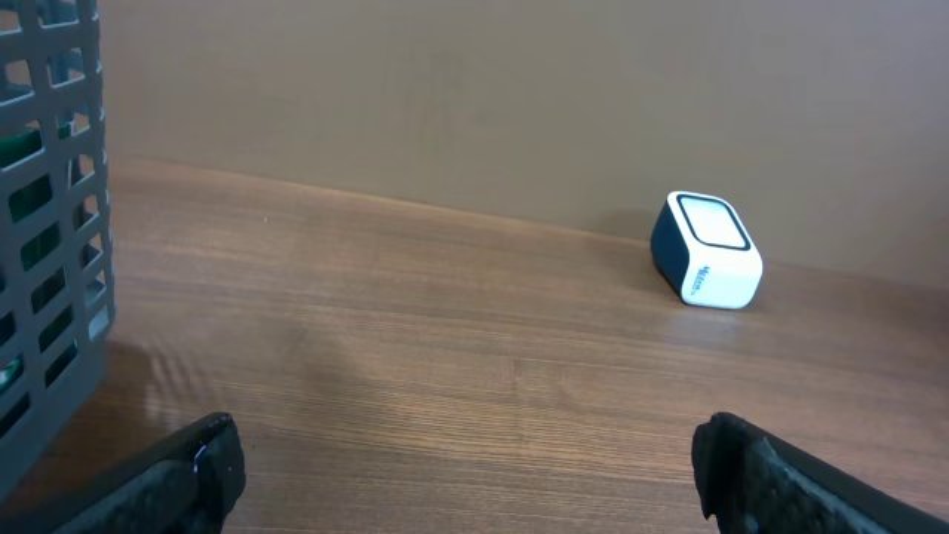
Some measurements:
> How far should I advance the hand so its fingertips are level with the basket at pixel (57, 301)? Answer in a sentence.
The axial distance from the jaws to the basket at pixel (57, 301) is 0.124 m.
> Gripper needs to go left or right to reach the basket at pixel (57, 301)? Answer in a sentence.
In the photo, the basket at pixel (57, 301) is found to the left of the gripper.
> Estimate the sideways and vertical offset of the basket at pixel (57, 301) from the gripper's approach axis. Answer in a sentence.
In gripper coordinates, pointing the fingers straight at the basket at pixel (57, 301) calls for a shift of 0.198 m to the left and 0.041 m down.
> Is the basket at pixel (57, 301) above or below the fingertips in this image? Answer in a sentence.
In the image, the basket at pixel (57, 301) is above the fingertips.
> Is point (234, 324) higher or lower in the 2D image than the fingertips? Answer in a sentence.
In the 2D image, point (234, 324) appears higher than the fingertips.
